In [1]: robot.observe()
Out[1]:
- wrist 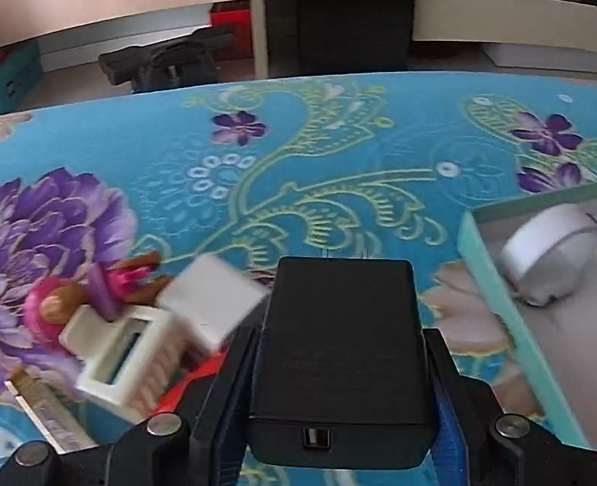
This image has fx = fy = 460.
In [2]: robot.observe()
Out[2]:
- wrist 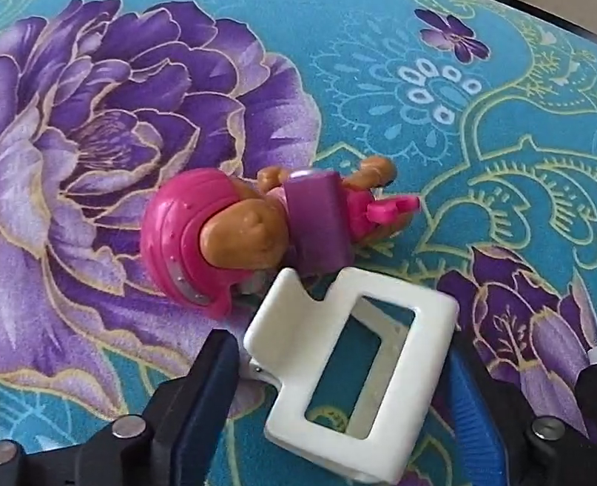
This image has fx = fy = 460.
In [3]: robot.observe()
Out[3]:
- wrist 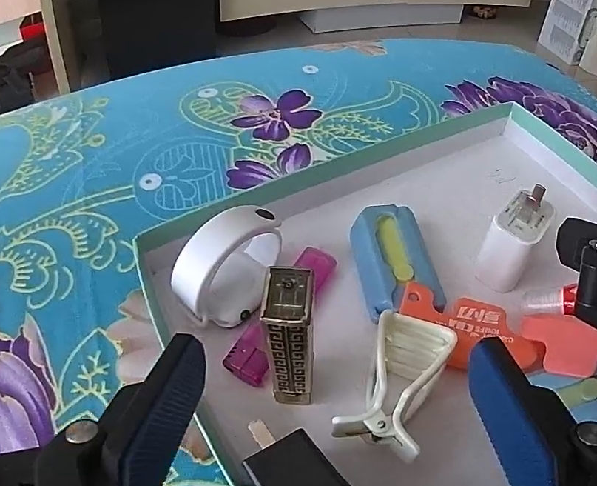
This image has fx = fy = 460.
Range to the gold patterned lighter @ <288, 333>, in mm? 140 millimeters
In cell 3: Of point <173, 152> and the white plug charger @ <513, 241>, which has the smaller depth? the white plug charger @ <513, 241>
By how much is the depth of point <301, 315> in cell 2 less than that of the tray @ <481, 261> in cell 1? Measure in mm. 104 millimeters
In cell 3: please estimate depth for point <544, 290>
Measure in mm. 233 millimeters
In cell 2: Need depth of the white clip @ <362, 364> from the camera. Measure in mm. 134 millimeters
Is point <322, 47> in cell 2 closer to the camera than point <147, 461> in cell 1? no
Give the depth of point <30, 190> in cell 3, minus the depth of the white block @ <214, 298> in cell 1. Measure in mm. 62 millimeters
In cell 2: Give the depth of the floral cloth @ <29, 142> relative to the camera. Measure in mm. 154 millimeters
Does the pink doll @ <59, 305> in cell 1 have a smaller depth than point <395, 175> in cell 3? yes
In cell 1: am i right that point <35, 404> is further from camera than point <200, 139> no
